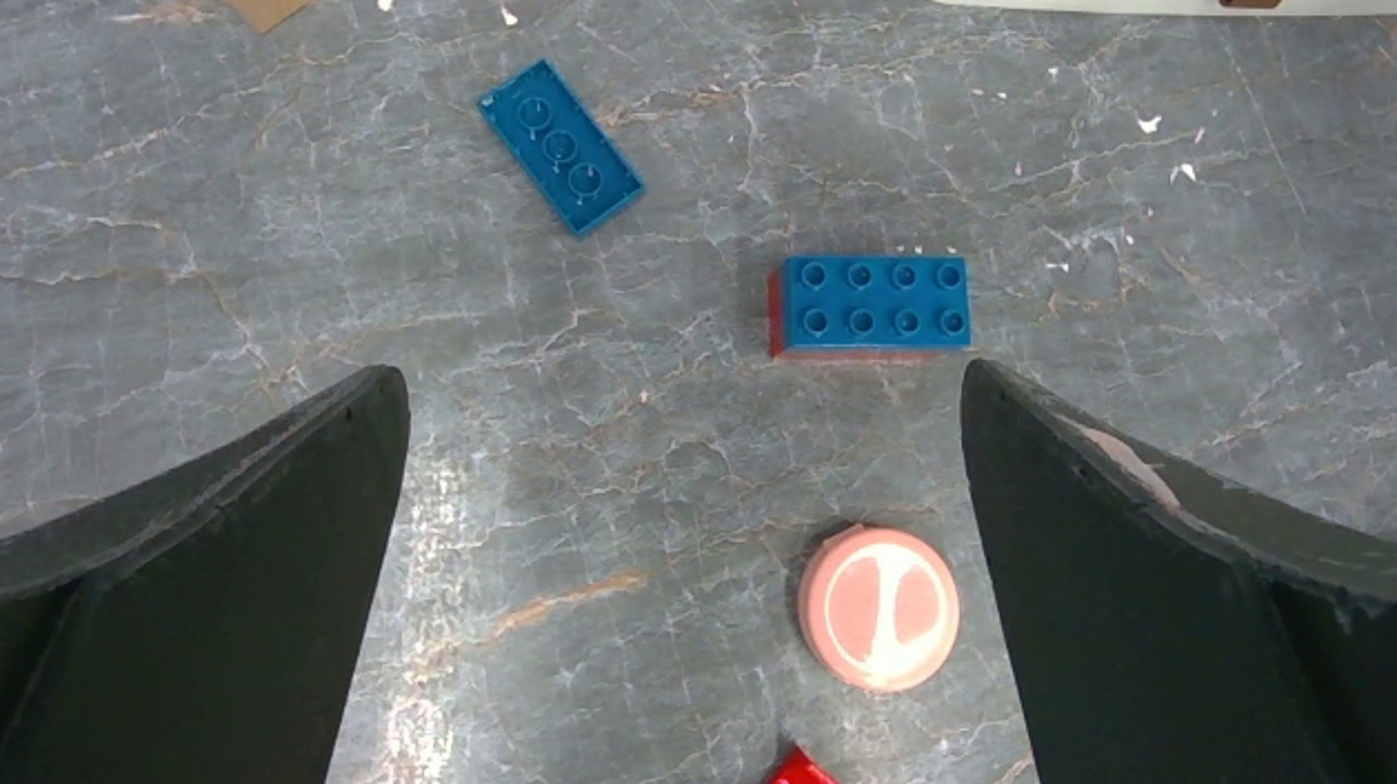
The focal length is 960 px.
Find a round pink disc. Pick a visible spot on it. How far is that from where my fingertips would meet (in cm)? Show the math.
Where the fingertips would meet: pixel (679, 387), depth: about 14.9 cm
Round pink disc: pixel (876, 602), depth: about 33.1 cm
Ahead = object depth - fingertip depth = 33.1 - 14.9 = 18.2 cm
Right of the fingertips: about 6.6 cm
Down from the fingertips: about 9.7 cm
Straight-line distance = sqrt(ahead^2 + right^2 + down^2) = sqrt(18.2^2 + 6.6^2 + 9.7^2) = 21.7 cm
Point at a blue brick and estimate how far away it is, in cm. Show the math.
Position in the image: (583, 174)
Opposite edges: (509, 82), (612, 213)
Size in the image = sqrt((612 - 509)^2 + (213 - 82)^2) = 167 px
Real size: about 6.3 cm
Depth = focal length * real size / size in the image = 960 * 6.3 / 167 = 36.2 cm
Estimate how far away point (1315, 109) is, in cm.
41.2
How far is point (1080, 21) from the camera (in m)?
0.408
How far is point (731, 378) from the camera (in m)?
0.358
